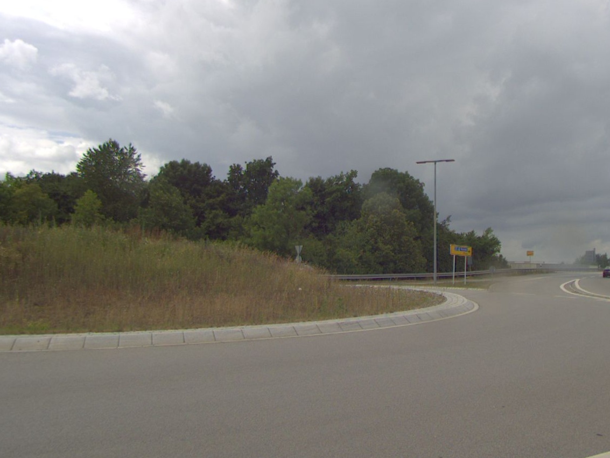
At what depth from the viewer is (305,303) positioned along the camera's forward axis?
1527 centimetres

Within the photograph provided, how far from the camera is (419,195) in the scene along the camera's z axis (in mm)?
67930

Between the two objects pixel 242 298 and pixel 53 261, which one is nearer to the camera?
pixel 242 298

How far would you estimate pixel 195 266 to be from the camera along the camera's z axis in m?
16.9

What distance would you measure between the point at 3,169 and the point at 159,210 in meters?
25.1

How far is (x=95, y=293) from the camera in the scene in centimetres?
1425

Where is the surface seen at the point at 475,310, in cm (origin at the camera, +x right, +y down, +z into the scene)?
(457, 209, 1404)

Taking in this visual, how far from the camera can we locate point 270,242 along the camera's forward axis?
150 feet

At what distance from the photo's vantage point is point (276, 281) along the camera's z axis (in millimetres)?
17453

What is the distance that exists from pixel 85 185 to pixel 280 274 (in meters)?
51.0

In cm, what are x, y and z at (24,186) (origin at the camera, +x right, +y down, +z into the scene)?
(-2909, -418, 5596)

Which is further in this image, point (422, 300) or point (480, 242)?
point (480, 242)

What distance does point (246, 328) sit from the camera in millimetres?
9451

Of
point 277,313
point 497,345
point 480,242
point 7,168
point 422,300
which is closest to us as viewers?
point 497,345

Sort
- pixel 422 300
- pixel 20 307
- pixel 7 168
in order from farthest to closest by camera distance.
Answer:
pixel 7 168, pixel 422 300, pixel 20 307

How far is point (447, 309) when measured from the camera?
13.4 meters

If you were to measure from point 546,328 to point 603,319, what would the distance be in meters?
2.78

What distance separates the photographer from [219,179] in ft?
218

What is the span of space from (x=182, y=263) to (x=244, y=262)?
2219 millimetres

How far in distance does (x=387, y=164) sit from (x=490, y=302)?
5339cm

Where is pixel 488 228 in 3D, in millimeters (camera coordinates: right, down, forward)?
(24787, 1, 70989)

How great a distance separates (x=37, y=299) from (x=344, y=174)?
173 ft

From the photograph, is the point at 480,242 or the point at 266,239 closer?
the point at 266,239
